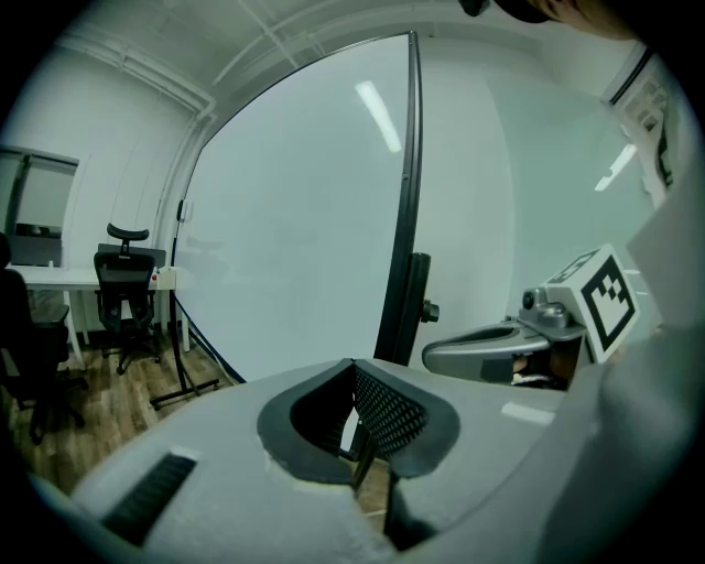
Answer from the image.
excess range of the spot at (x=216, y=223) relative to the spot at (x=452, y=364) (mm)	366
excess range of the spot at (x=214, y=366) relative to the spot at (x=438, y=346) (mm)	1092
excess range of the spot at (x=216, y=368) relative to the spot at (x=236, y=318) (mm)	788
